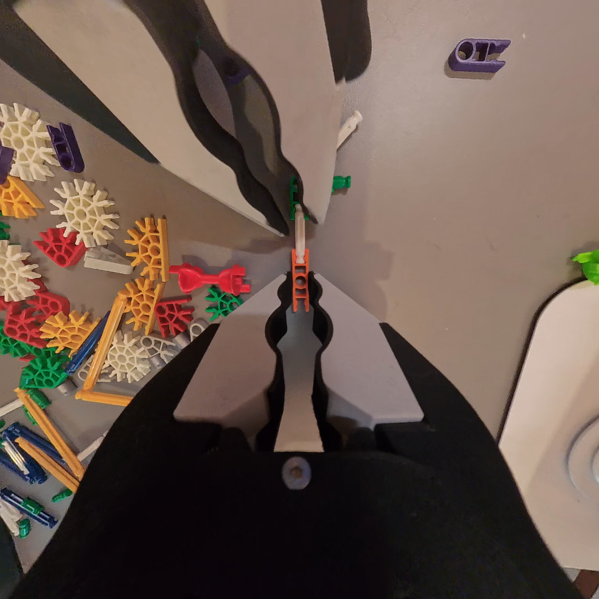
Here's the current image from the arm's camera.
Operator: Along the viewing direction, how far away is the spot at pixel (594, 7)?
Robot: 11.2 cm
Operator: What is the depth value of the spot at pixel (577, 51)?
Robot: 11.7 cm
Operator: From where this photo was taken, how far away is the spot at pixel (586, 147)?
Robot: 12.6 cm
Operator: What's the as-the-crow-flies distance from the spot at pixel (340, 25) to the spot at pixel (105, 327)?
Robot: 18.8 cm
